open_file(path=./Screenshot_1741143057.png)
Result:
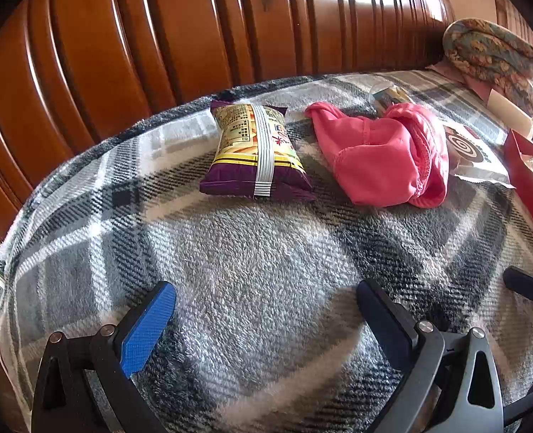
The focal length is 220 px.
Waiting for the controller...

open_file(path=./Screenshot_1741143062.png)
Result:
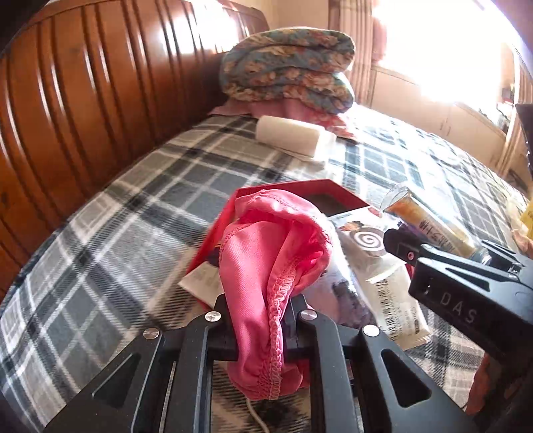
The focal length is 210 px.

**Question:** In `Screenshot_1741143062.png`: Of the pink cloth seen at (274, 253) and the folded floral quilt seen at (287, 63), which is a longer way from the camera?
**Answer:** folded floral quilt

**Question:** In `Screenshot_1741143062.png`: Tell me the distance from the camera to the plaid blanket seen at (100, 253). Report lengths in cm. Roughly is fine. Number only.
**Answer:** 27

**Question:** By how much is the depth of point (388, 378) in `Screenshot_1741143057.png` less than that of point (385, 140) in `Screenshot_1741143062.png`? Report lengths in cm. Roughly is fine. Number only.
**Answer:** 52

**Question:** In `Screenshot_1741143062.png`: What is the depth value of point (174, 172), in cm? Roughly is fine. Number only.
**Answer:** 42

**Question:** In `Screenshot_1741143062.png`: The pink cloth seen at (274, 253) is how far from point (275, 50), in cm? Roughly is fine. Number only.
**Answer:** 61

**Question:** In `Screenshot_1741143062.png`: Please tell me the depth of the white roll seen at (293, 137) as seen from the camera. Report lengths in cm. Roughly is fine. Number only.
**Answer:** 45

